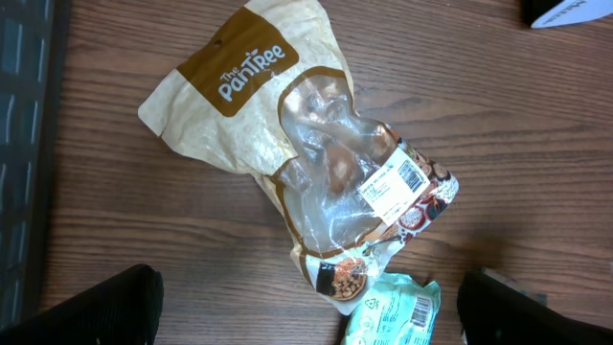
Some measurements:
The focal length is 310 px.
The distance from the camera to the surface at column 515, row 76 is 0.29 meters.
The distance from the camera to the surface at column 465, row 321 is 0.09 meters.
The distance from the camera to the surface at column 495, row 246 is 0.30 meters.
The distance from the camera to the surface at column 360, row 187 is 0.23 meters.
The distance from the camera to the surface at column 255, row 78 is 0.20 meters.
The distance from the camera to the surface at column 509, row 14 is 0.28 meters.
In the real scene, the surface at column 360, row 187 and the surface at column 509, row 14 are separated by 0.22 meters, point to point.
